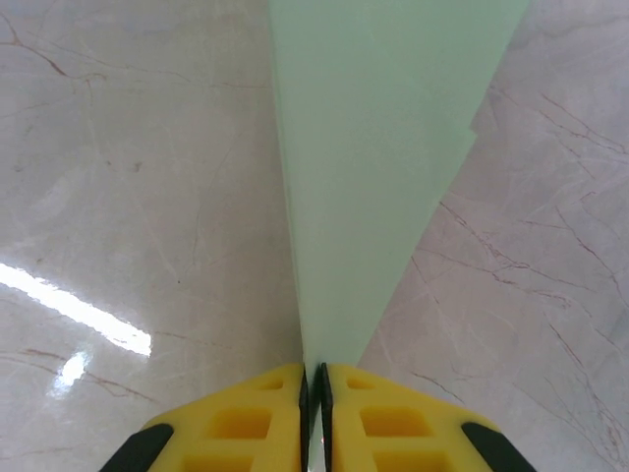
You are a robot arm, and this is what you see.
- distance camera the surface at (113,316)
Roughly is fine. Reply in plain English.
- The surface at (113,316) sits about 9cm away.
- Say the depth of the surface at (50,83). Roughly is fine. Reply in plain English.
- Approximately 9cm.
- How far are the surface at (526,395) and the surface at (71,107) from each other? Roughly is fine. Reply in plain English.
- Close to 14cm.
